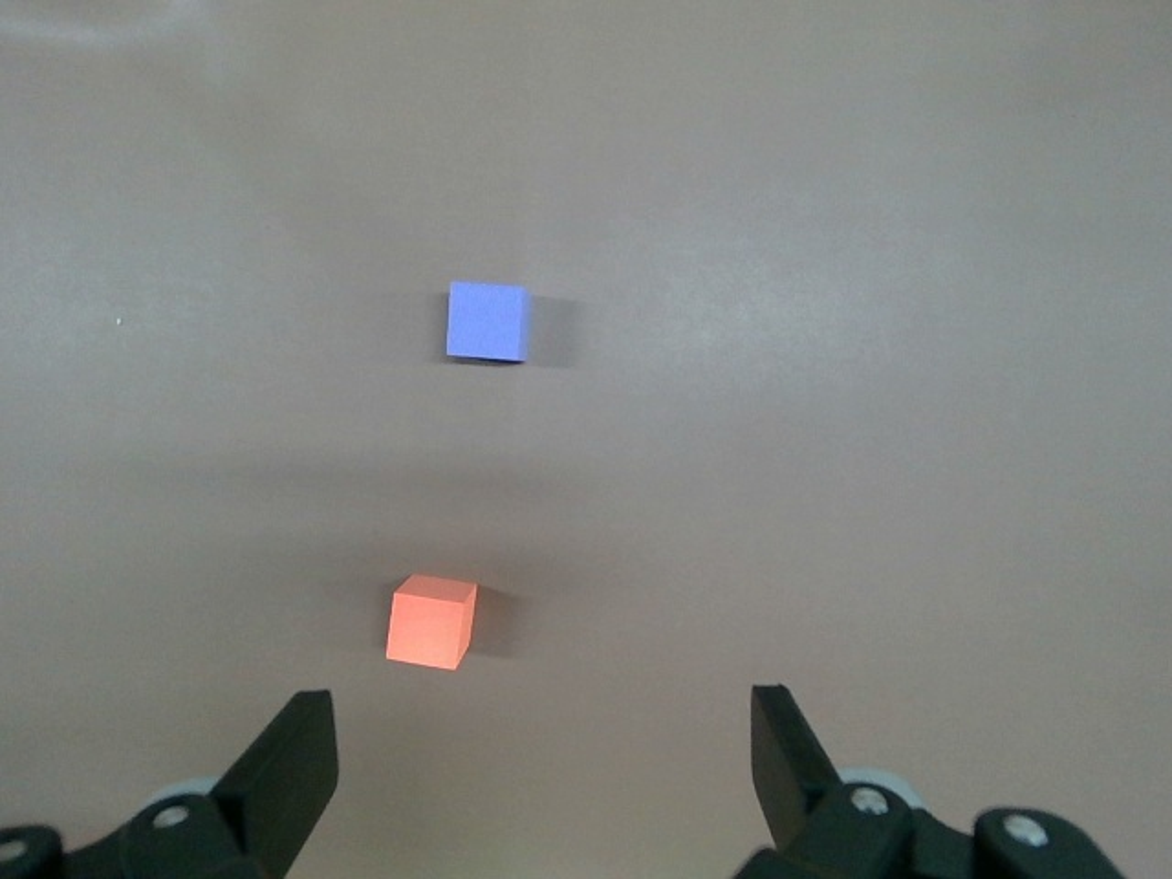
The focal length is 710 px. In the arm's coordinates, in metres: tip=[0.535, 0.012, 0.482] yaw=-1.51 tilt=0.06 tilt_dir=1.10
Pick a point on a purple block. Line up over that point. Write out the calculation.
Purple block: at (489, 323)
Where the gripper would land: (603, 463)
Offset right in the image ~ -0.090 m
Offset up in the image ~ 0.123 m
Image right, in the arm's axes = (cos(yaw), sin(yaw)) = (cos(-1.51), sin(-1.51)) = (0.061, -0.998)
Image up, in the arm's axes = (-sin(yaw), cos(yaw)) = (0.998, 0.061)
Move = offset right * image right + offset up * image up = -0.090 * (0.061, -0.998) + 0.123 * (0.998, 0.061) = (0.117, 0.097) m
Goal = tip + move = (0.535, 0.012) + (0.117, 0.097) = (0.652, 0.109) m
Length of the move = sqrt(0.117**2 + 0.097**2) = 0.152 m
Already lined up (within 0.02 m)? 0.152 >= 0.02, so no
